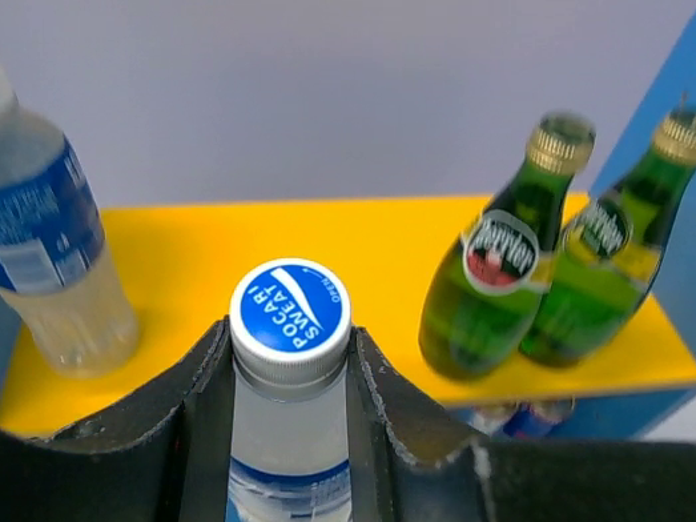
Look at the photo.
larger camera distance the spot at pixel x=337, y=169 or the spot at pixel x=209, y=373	the spot at pixel x=337, y=169
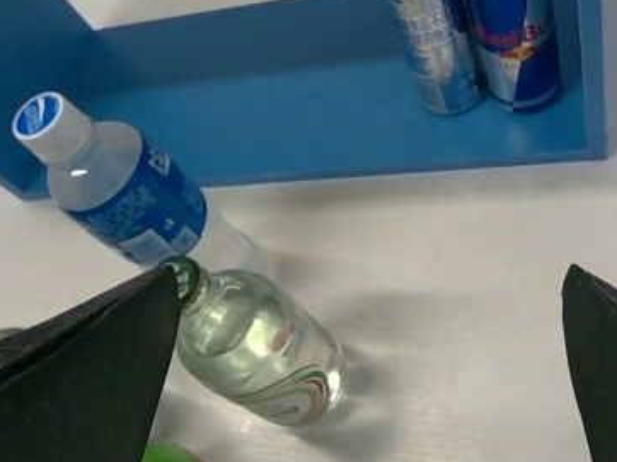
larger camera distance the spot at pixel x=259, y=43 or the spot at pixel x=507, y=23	the spot at pixel x=259, y=43
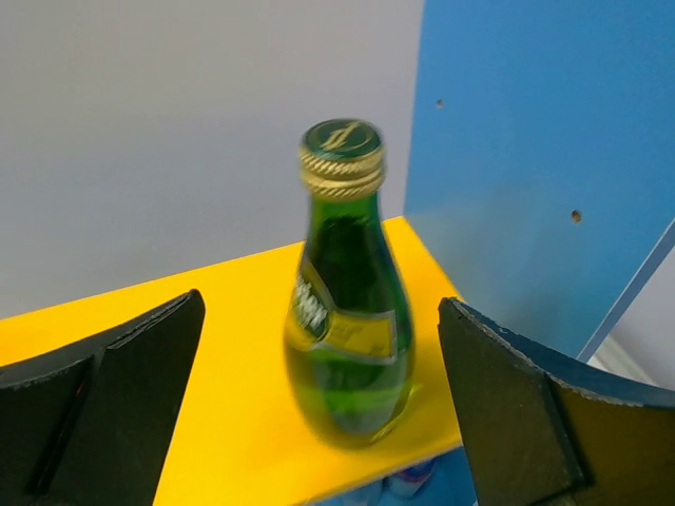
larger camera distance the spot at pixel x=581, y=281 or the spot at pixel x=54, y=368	the spot at pixel x=581, y=281
